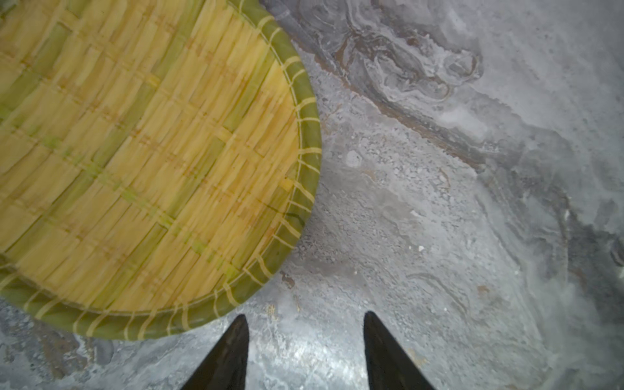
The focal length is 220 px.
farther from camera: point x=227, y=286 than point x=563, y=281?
no
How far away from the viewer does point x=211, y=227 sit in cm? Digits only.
12.0
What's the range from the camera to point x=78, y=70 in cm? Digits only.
11.2
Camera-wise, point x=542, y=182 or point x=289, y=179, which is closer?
point x=289, y=179
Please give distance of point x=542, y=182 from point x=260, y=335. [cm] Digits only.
21.4
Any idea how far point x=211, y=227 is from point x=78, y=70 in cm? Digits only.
10.1
